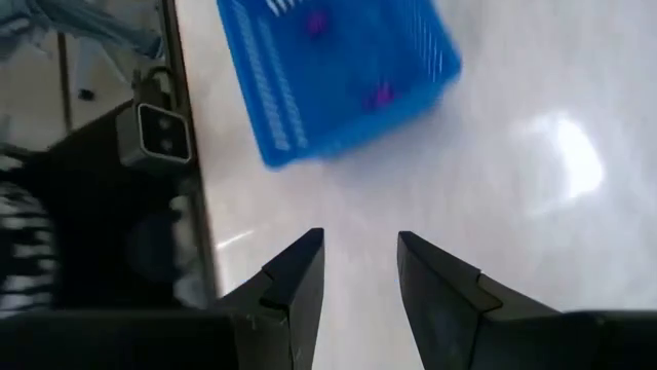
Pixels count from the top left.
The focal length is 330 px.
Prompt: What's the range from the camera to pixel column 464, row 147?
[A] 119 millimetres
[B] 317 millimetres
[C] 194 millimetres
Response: [C]

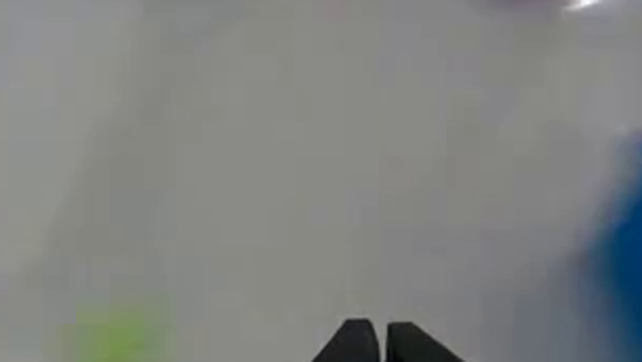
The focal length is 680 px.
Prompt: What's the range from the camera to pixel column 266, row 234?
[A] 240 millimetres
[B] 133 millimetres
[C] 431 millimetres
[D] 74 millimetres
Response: [A]

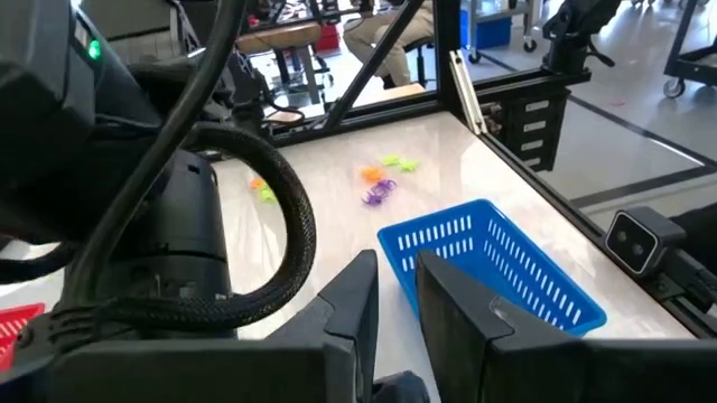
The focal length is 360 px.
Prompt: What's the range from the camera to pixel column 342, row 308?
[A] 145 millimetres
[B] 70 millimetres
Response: [B]

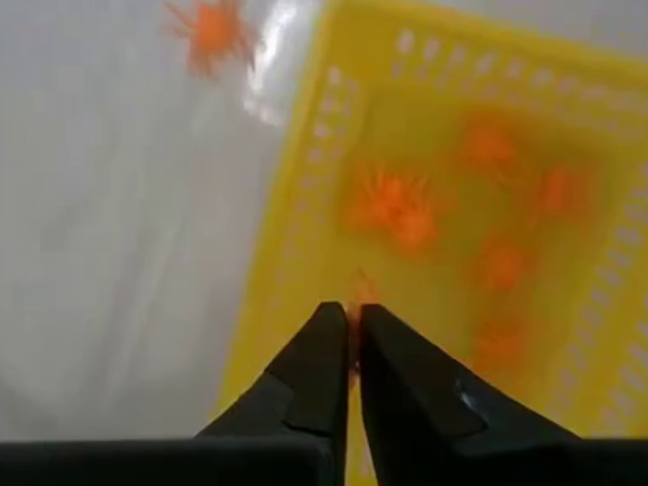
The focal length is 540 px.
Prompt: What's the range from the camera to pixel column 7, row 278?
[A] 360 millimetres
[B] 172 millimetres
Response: [B]

